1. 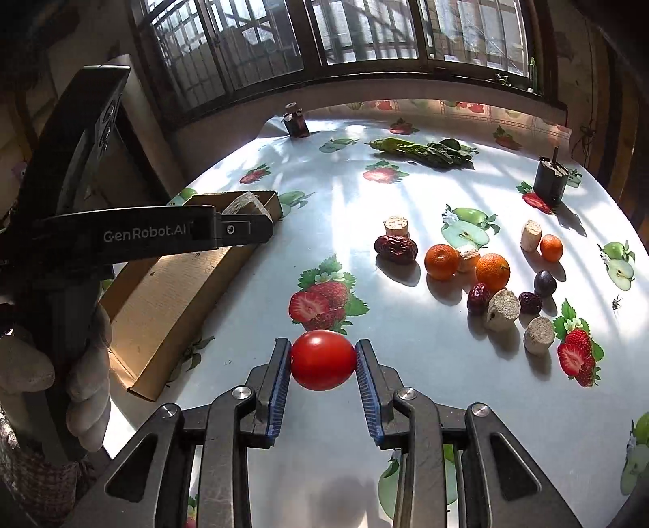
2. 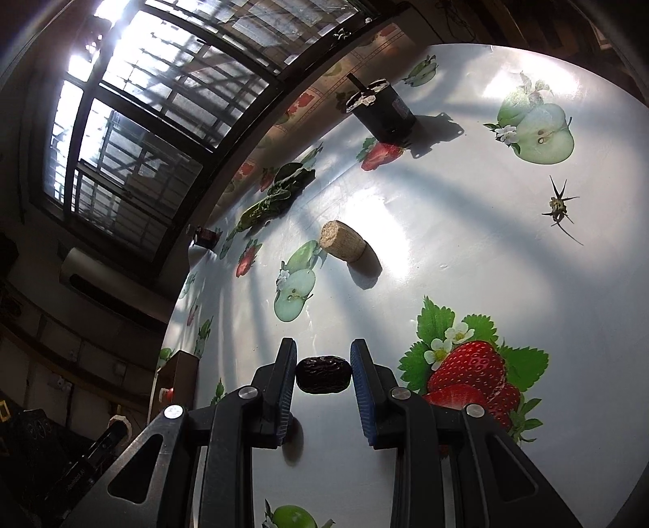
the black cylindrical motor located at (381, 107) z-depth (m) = 0.213
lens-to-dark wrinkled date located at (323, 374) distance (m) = 0.115
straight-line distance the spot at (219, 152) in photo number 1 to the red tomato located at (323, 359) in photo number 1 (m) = 1.922
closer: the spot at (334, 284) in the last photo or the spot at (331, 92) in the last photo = spot at (334, 284) in the last photo
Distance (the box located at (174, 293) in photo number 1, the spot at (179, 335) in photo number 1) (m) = 0.103
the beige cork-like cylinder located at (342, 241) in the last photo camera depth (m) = 0.185
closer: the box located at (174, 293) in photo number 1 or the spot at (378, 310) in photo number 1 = spot at (378, 310) in photo number 1
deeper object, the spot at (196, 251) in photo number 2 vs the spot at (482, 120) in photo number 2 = spot at (196, 251) in photo number 2
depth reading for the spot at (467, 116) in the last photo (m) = 0.170
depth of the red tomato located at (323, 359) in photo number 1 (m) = 0.106
